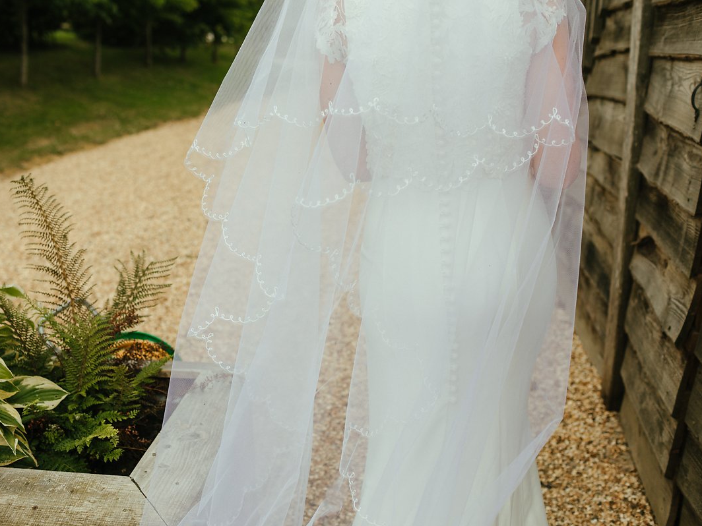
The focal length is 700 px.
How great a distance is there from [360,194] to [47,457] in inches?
52.5

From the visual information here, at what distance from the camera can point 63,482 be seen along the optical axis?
6.68ft

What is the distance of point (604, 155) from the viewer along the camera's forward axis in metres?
4.52

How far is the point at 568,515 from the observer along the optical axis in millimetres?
3019

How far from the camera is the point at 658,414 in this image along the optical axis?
2.99m

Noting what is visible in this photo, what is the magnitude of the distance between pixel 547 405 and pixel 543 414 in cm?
3

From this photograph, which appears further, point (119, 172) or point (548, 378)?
point (119, 172)

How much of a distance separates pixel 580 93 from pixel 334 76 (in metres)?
0.64

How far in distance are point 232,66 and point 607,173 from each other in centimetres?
311

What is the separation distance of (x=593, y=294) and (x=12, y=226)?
19.8 feet

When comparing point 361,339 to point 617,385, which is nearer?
point 361,339

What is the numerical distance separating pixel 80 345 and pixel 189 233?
4899 millimetres

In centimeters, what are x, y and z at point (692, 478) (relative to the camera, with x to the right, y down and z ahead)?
(122, 77, 252)

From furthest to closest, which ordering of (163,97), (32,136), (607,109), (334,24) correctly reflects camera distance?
(163,97) → (32,136) → (607,109) → (334,24)

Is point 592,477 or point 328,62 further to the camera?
point 592,477

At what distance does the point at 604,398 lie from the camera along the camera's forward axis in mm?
3957

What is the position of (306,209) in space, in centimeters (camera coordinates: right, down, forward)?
(-12, -14, 186)

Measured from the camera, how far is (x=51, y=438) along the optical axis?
2.28m

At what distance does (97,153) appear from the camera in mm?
11210

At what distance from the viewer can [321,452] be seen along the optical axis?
2892 mm

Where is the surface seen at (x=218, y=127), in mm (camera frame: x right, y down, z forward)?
(-381, -391, 2005)

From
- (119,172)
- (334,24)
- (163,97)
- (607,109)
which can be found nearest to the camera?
(334,24)

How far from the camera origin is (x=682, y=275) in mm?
2790
